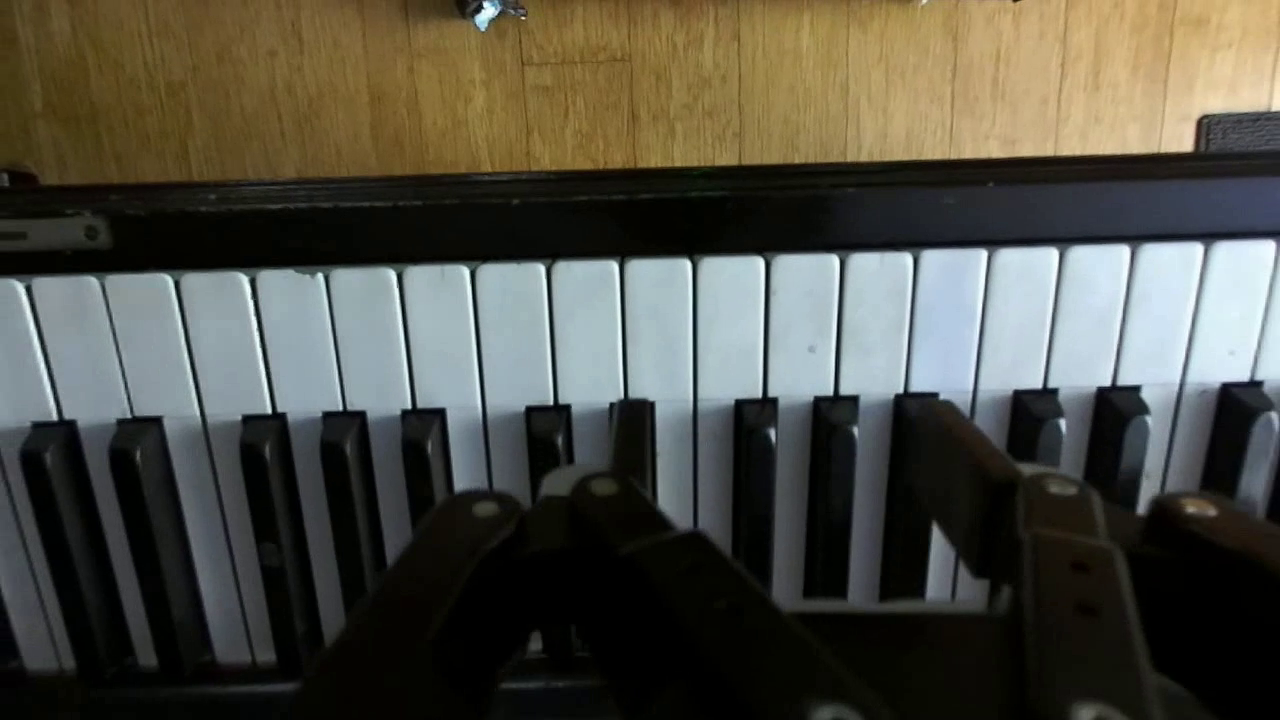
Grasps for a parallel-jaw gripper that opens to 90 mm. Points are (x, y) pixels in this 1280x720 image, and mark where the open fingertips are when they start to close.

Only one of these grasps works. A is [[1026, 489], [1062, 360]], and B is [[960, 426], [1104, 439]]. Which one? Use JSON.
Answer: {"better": "A", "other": "blocked"}

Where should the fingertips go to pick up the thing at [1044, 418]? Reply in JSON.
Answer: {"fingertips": [[984, 425], [1084, 426]]}

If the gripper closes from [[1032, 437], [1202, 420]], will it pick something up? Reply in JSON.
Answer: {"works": false, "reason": "blocked"}

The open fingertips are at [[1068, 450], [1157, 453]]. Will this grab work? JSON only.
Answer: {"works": true}

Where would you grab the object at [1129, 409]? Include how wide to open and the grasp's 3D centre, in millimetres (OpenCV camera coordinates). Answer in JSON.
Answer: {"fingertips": [[1106, 552], [1125, 329]], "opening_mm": 82, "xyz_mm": [161, 29, 251]}

